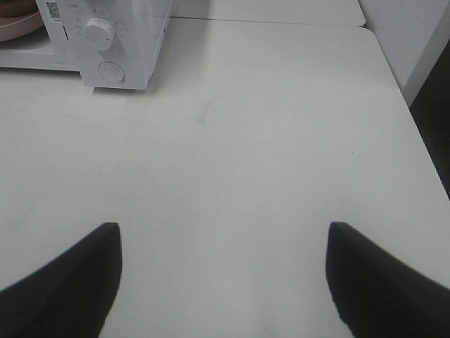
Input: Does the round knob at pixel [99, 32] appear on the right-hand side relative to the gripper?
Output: No
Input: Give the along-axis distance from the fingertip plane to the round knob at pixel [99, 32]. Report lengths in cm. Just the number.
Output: 36.4
